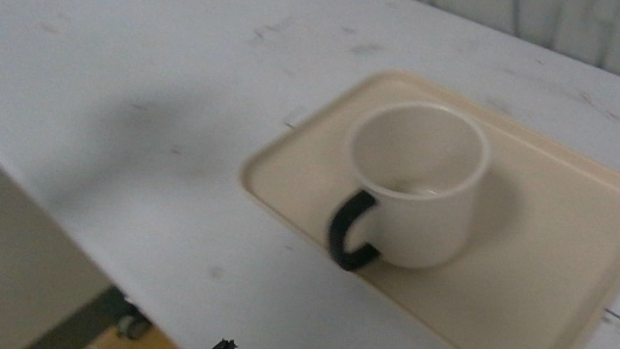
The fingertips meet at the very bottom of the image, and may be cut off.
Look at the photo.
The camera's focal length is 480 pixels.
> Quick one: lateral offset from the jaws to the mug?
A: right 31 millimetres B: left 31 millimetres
A
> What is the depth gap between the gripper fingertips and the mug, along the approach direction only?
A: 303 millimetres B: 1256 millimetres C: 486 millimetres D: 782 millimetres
A
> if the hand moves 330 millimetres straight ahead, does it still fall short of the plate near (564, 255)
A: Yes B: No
B
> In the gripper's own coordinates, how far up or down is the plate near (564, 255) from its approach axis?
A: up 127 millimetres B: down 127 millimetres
B
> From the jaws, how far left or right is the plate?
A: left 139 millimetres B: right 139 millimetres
B
